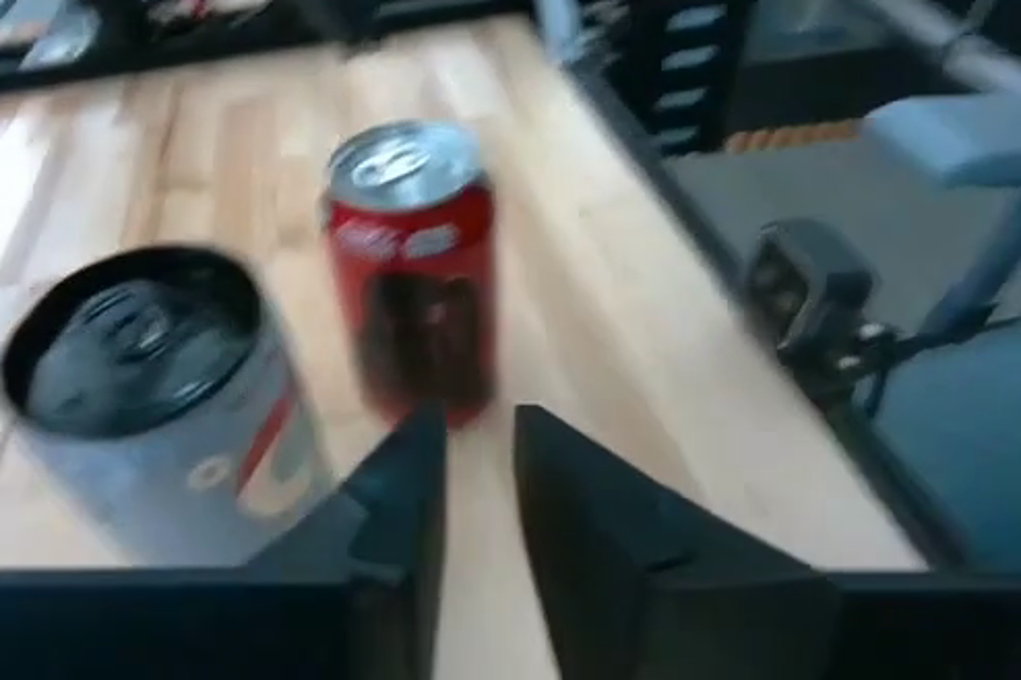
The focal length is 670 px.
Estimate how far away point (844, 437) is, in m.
0.279
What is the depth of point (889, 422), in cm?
28.6
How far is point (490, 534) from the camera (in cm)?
26.4
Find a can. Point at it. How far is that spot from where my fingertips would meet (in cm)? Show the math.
Where the fingertips would meet: pixel (481, 431), depth ≈ 11.0 cm
Can: pixel (410, 203), depth ≈ 21.5 cm
Ahead = object depth − fingertip depth = 21.5 − 11.0 = 10.5 cm
Right of the fingertips ≈ -1.3 cm
Down from the fingertips ≈ -5.5 cm
Distance = √(ahead² + right² + down²) = √(10.5² + (-1.3)² + (-5.5)²) = 11.9 cm
